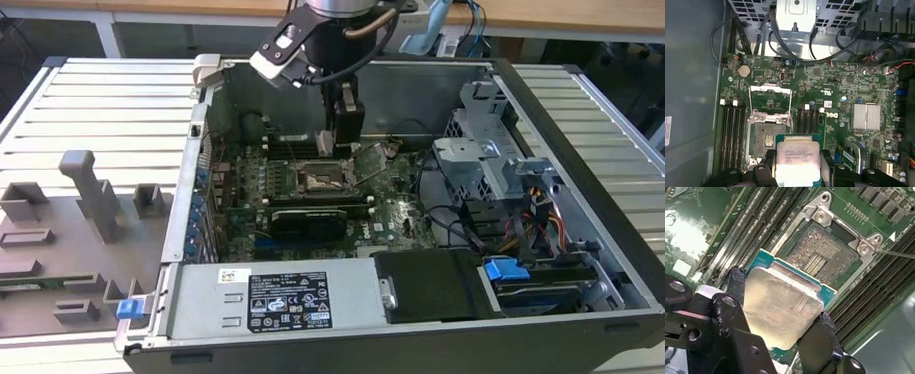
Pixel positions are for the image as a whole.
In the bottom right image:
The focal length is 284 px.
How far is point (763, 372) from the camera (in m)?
0.080
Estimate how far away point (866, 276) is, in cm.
24.8
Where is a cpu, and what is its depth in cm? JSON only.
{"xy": [782, 304], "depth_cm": 14.3}
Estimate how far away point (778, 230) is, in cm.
22.9
